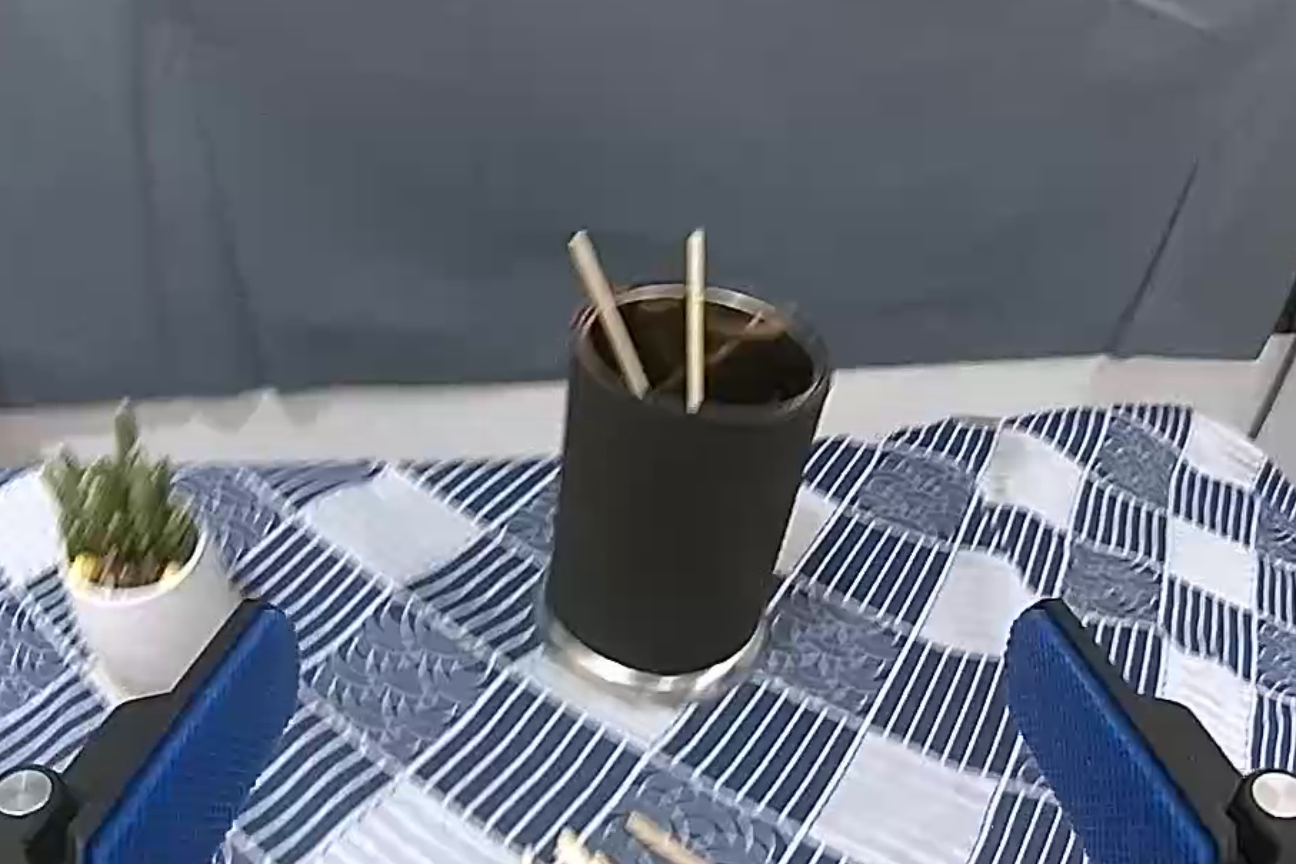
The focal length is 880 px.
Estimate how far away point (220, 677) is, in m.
0.089
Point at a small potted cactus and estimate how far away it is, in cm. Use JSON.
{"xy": [153, 594], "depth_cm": 30.6}
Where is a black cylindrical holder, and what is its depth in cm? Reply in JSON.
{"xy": [669, 504], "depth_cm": 33.3}
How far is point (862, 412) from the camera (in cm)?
63.3
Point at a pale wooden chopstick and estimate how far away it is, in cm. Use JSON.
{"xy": [653, 840], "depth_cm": 32.3}
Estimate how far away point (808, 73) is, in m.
0.502
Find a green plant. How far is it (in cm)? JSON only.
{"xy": [122, 524], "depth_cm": 30.8}
